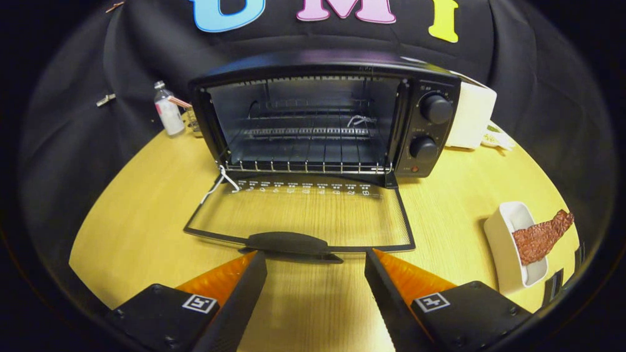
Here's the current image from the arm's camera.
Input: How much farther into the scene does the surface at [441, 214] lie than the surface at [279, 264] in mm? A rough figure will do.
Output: 34
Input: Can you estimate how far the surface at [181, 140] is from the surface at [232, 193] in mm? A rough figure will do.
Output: 314
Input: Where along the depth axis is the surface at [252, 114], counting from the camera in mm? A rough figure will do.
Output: 367
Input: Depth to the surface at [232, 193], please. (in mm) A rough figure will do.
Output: 288
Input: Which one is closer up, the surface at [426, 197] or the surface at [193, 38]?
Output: surface at [426, 197]
